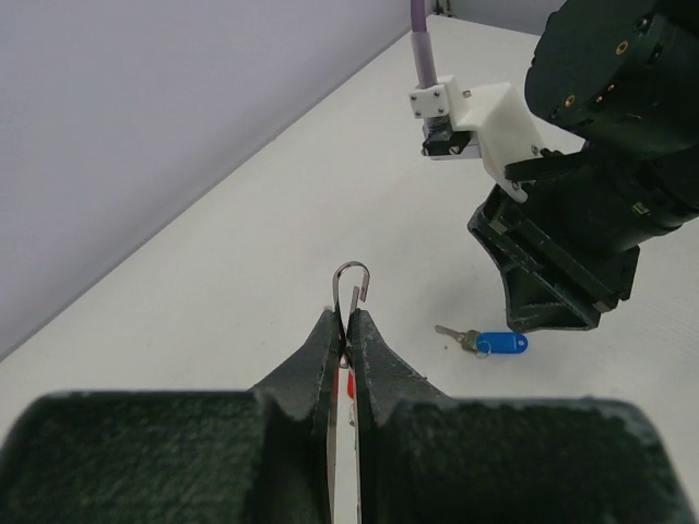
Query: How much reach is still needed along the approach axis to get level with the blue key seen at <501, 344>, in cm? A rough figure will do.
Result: 13 cm
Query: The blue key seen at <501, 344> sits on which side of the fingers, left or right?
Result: right
